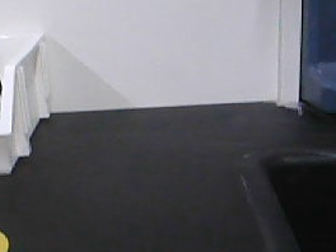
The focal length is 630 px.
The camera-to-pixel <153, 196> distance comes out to 57.1 cm.
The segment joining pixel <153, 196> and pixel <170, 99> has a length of 31.3 cm.
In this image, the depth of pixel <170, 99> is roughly 86.7 cm.
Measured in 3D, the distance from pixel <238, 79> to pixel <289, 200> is 24.3 cm.
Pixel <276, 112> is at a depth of 75.5 cm.
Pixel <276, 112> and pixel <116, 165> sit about 22.2 cm from each other.
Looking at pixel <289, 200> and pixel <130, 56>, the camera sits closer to pixel <289, 200>.
